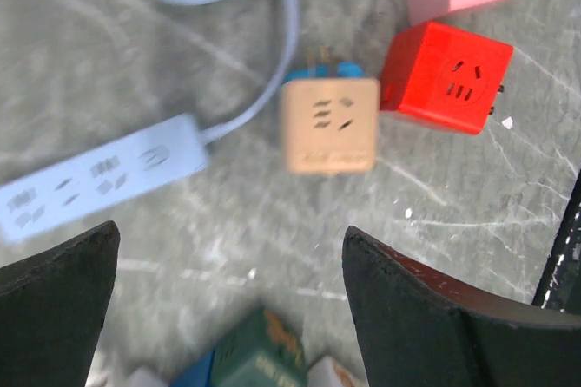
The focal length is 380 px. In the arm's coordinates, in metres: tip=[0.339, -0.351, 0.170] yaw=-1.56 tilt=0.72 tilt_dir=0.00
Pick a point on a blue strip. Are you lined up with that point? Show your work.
Blue strip: at (95, 180)
Where the gripper would land if lowered straight down: (238, 174)
Gap right in the image ≈ -0.106 m
Gap up in the image ≈ -0.001 m
Image right, in the arm's axes = (cos(yaw), sin(yaw)) = (cos(-1.56), sin(-1.56)) = (0.011, -1.000)
Image up, in the arm's axes = (-sin(yaw), cos(yaw)) = (1.000, 0.011)
Move = gap right × image right + gap up × image up = -0.106 × (0.011, -1.000) + (-0.001) × (1.000, 0.011) = (-0.002, 0.106) m
New position = tip + move = (0.339, -0.351) + (-0.002, 0.106) = (0.337, -0.245) m
Distance to move = √((-0.002)² + 0.106²) = 0.106 m
Lined up (within 0.02 m)? 0.106 ≥ 0.02, so no
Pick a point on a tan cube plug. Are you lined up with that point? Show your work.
Tan cube plug: at (331, 127)
Where the gripper would land if lowered straight down: (238, 174)
Gap right in the image ≈ 0.057 m
Gap up in the image ≈ 0.040 m
Image right, in the arm's axes = (cos(yaw), sin(yaw)) = (cos(-1.56), sin(-1.56)) = (0.011, -1.000)
Image up, in the arm's axes = (-sin(yaw), cos(yaw)) = (1.000, 0.011)
Move = gap right × image right + gap up × image up = 0.057 × (0.011, -1.000) + 0.040 × (1.000, 0.011) = (0.041, -0.057) m
New position = tip + move = (0.339, -0.351) + (0.041, -0.057) = (0.380, -0.408) m
Distance to move = √(0.041² + (-0.057)²) = 0.070 m
Lined up (within 0.02 m)? 0.070 ≥ 0.02, so no
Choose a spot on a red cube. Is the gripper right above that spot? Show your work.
Red cube: at (447, 75)
Where the gripper would land if lowered straight down: (238, 174)
Gap right in the image ≈ 0.134 m
Gap up in the image ≈ 0.074 m
Image right, in the arm's axes = (cos(yaw), sin(yaw)) = (cos(-1.56), sin(-1.56)) = (0.011, -1.000)
Image up, in the arm's axes = (-sin(yaw), cos(yaw)) = (1.000, 0.011)
Move = gap right × image right + gap up × image up = 0.134 × (0.011, -1.000) + 0.074 × (1.000, 0.011) = (0.075, -0.133) m
New position = tip + move = (0.339, -0.351) + (0.075, -0.133) = (0.414, -0.484) m
Distance to move = √(0.075² + (-0.133)²) = 0.153 m
Lined up (within 0.02 m)? 0.153 ≥ 0.02, so no
